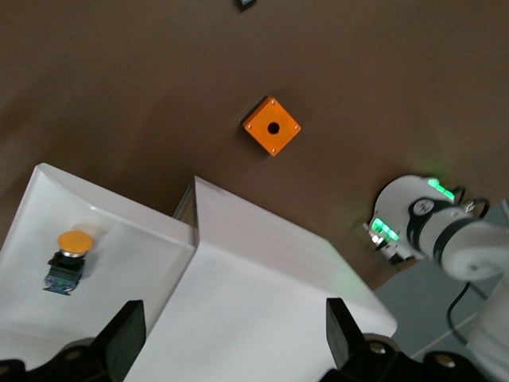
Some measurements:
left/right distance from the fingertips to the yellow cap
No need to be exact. 212 mm to the left or so.
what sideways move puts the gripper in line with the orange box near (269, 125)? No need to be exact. Close to 38 mm to the right.
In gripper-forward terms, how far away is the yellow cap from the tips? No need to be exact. Around 216 mm to go.
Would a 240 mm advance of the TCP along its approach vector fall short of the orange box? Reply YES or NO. YES.
